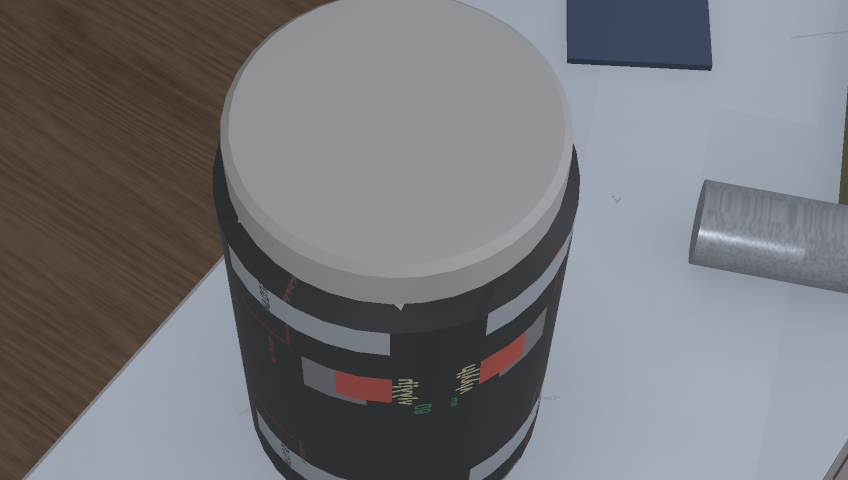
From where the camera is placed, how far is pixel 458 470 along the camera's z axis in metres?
0.399

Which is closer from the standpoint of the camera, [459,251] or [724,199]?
[459,251]

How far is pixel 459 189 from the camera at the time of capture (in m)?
0.323

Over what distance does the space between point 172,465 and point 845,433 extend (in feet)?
0.647

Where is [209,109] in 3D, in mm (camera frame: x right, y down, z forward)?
(-197, -120, 1385)

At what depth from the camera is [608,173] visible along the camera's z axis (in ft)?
1.618

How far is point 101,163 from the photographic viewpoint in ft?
4.432

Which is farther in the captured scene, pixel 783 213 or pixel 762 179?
pixel 762 179

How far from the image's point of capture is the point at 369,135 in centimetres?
33.0

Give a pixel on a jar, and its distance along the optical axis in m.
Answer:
(395,238), 0.316 m

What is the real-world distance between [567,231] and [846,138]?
0.584 ft

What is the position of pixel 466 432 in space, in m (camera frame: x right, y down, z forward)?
(0.011, 0.048, 0.380)

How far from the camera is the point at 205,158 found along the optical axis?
4.449 ft

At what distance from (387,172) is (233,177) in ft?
0.109

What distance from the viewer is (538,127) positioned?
1.091 ft

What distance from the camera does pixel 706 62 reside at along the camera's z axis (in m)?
0.515

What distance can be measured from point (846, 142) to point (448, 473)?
18.0cm
